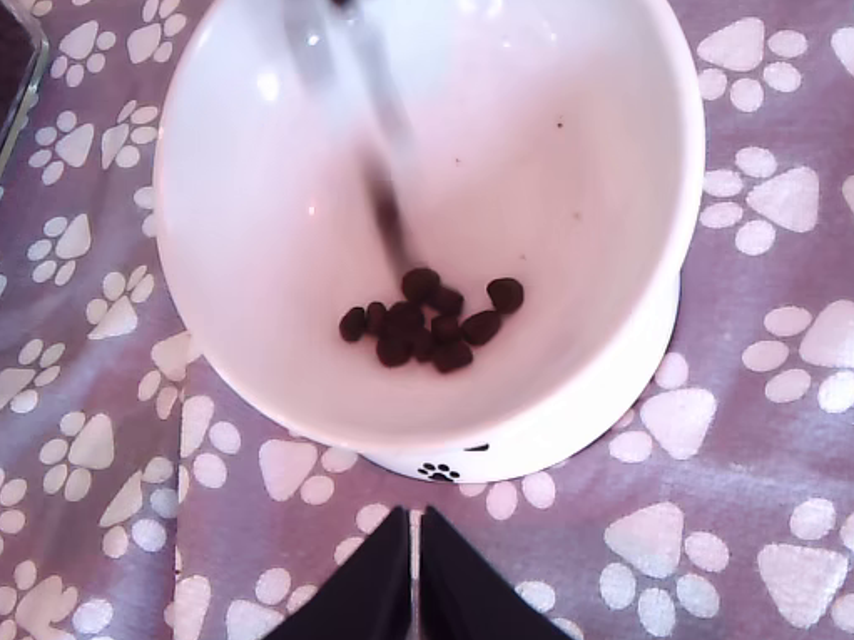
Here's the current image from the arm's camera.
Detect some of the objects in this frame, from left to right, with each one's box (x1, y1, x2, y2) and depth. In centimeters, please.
1. brown kibble piece: [339, 307, 366, 343]; 20.0 cm
2. brown kibble piece: [366, 301, 388, 336]; 20.0 cm
3. brown kibble piece: [376, 336, 413, 368]; 19.3 cm
4. brown kibble piece: [384, 301, 424, 336]; 19.4 cm
5. brown kibble piece: [401, 267, 441, 304]; 19.7 cm
6. brown kibble piece: [413, 328, 435, 363]; 19.1 cm
7. brown kibble piece: [426, 286, 463, 316]; 19.4 cm
8. brown kibble piece: [431, 314, 461, 343]; 19.0 cm
9. brown kibble piece: [433, 341, 473, 374]; 18.7 cm
10. brown kibble piece: [461, 311, 501, 346]; 18.8 cm
11. brown kibble piece: [486, 277, 525, 314]; 18.8 cm

